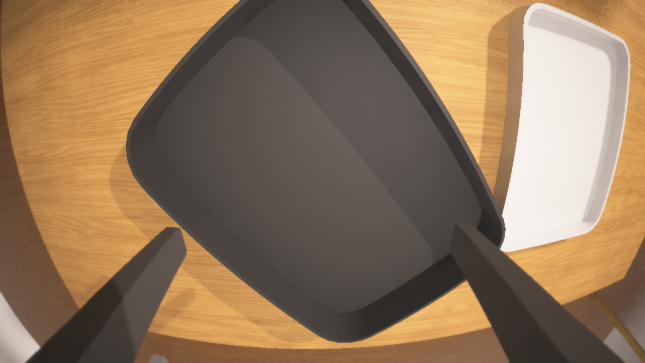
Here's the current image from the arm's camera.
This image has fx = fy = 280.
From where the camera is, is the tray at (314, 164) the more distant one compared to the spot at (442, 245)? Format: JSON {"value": false}
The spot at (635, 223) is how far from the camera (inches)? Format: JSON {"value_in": 11.3}
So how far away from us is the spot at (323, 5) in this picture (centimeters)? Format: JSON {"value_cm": 18.2}
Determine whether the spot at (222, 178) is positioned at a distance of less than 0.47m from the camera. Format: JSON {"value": true}
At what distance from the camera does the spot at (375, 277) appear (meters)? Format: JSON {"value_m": 0.280}
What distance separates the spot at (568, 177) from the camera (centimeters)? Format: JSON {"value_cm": 24.2}
